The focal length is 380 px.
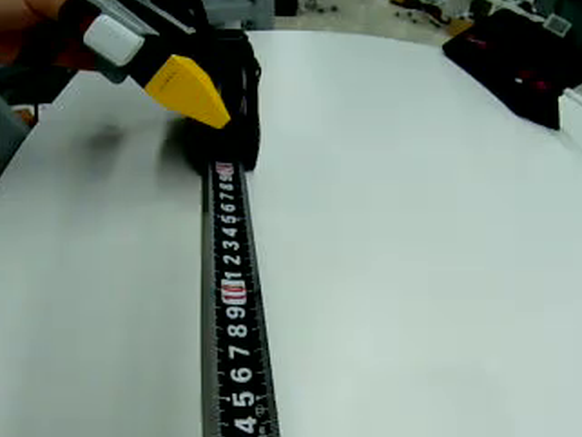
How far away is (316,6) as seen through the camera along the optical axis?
356.8 cm

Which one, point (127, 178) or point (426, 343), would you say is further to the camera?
point (127, 178)

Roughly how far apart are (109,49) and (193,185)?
0.100 metres

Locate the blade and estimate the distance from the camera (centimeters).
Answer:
(245, 356), 13.8 centimeters

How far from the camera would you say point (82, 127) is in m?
0.288

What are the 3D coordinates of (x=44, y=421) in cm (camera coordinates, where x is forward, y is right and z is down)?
(11.9, -10.4, 7.9)

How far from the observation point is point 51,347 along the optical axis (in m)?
0.145

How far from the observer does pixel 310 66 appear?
38.7 centimetres

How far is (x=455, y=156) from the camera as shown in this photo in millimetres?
282

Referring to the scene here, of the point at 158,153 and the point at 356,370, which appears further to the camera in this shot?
the point at 158,153

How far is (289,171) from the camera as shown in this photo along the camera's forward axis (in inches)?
9.59

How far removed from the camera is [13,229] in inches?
7.87

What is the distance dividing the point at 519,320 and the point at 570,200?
17.2cm

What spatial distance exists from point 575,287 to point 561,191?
117 mm

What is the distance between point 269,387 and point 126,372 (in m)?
0.063

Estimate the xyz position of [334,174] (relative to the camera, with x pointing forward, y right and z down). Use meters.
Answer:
(0.245, 0.028, -0.029)

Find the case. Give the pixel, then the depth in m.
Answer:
(240,98), 0.224 m

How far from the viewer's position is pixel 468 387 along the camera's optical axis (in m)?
0.148

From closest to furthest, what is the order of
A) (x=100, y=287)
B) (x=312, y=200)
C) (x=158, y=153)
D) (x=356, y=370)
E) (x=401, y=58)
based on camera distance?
(x=356, y=370)
(x=100, y=287)
(x=312, y=200)
(x=158, y=153)
(x=401, y=58)
